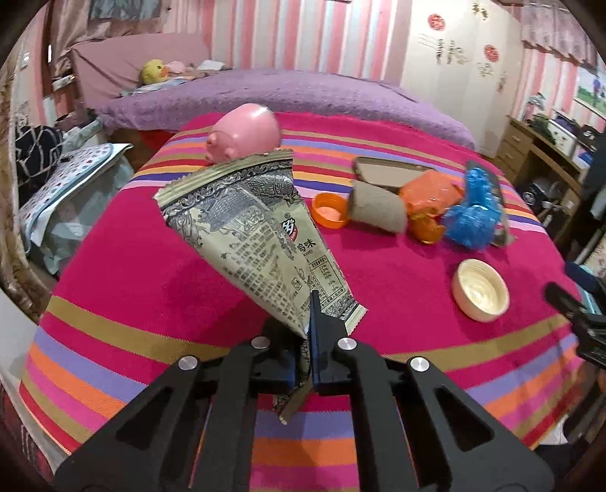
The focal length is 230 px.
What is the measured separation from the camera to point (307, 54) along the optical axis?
2.107 metres

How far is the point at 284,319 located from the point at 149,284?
0.132 meters

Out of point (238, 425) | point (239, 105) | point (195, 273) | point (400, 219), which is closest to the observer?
point (238, 425)

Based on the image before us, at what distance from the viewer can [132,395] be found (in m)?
0.090

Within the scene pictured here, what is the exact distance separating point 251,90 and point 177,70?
1.269 meters

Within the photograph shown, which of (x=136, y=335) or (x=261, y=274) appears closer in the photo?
(x=261, y=274)

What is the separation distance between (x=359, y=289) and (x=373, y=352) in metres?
0.102

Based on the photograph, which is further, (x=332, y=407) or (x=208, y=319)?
(x=208, y=319)

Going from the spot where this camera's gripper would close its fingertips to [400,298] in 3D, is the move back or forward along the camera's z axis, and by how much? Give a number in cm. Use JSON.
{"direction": "forward", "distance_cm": 3.5}

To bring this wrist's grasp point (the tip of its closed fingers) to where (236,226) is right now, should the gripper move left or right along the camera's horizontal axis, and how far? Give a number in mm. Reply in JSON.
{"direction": "left", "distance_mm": 22}

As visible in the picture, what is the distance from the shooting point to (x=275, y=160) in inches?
4.52

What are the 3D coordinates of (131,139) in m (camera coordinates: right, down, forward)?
(-0.934, -0.550, 0.934)

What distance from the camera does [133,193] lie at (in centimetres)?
22.4

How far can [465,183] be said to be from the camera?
20.6 centimetres

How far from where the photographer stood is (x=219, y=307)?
145mm

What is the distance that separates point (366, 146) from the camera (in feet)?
1.150

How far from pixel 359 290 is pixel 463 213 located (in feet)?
0.427

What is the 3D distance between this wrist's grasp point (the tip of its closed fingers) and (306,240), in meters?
0.035

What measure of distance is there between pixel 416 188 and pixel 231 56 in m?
3.032

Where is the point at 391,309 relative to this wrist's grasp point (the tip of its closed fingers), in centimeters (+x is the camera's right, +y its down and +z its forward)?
(6.5, 1.6, 2.8)

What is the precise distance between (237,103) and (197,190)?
995 millimetres

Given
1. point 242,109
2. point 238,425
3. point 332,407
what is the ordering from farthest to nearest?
point 242,109 → point 332,407 → point 238,425

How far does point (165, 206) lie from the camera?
6.1 centimetres

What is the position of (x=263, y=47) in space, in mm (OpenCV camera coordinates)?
(-470, -2285, 2045)

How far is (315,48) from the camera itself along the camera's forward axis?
2.045 metres

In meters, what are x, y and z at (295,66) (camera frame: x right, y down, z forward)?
(-0.089, -2.069, 2.226)

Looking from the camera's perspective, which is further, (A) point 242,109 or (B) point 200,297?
(A) point 242,109
